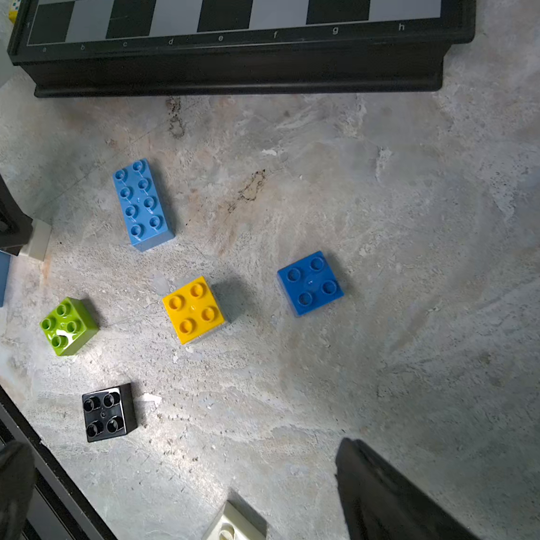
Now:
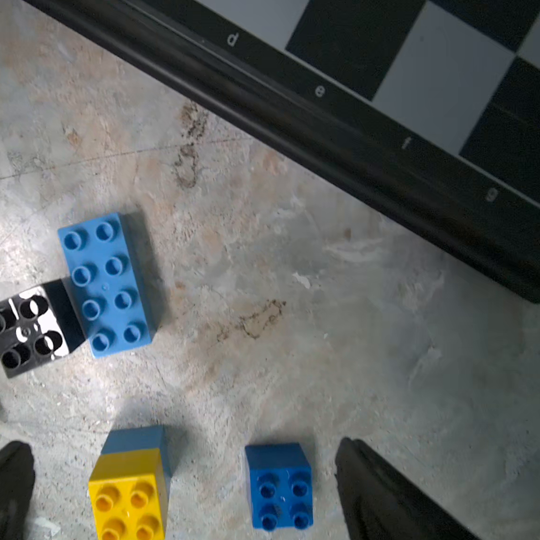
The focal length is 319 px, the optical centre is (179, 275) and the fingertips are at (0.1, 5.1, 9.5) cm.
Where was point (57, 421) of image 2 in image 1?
[140, 312]
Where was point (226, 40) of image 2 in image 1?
[168, 43]
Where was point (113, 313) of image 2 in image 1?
[143, 212]
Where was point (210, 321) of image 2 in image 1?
[220, 203]
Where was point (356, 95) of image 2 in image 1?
[239, 30]
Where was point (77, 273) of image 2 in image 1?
[122, 193]
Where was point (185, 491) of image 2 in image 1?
[245, 329]
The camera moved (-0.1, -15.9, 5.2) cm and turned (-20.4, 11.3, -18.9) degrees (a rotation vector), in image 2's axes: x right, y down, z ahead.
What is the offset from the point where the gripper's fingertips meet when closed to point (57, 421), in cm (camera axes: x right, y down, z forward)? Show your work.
Same point in image 1: (140, 312)
Lens distortion: small
Without the rotation = (140, 312) rotated by (20.4, -11.3, 18.9) degrees = (81, 170)
Shift in y = 170 − 421 = -251 px
Pixels from centre = 170 − 275 = -105 px
Depth = (focal length × move down − pixels from centre × move ahead) ÷ shift = (319 × (-15.9) − (-105) × 5.2) ÷ (-251) = (-5072.1 − (-546)) ÷ (-251) = -4526.1 ÷ (-251) = 18.0 cm
Right of the camera ≈ -6.9 cm
Down from the camera ≈ 7.7 cm
From the fingertips = (right, down, depth) − fingertips = (-6.9, 7.7, 18.0) − (0.1, 5.1, 9.5) = (-7.0, 2.6, 8.5) cm
Between the fingers? no
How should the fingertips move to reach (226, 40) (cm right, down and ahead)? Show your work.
Same point in image 1: (168, 43)
Lens distortion: small, but non-square pixels can throw off triangulation
Estimated depth ≈ 12.6 cm
Right of the camera ≈ 1.8 cm
Down from the camera ≈ -8.7 cm
From the fingertips = (right, down, depth) − fingertips = (1.8, -8.7, 12.6) − (0.1, 5.1, 9.5) = (1.7, -13.8, 3.1) cm
Between the fingers? no
